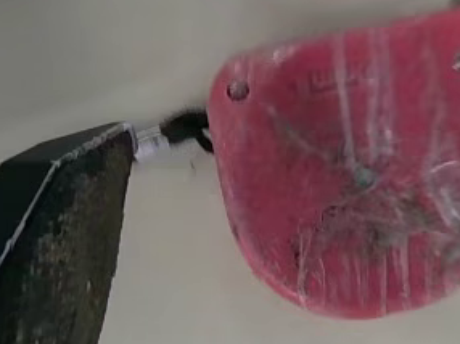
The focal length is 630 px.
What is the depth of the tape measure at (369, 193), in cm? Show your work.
True size ≈ 5.2 cm
Edges: (335, 32), (396, 313)
Apparent size = √((396 − 335)² + (313 − 32)²) = 288 px
Depth = focal length × true size ÷ apparent size = 630 × 5.2 ÷ 288 = 11.4 cm
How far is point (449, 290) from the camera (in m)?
0.11
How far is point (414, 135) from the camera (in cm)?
11.6
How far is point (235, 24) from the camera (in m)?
0.14
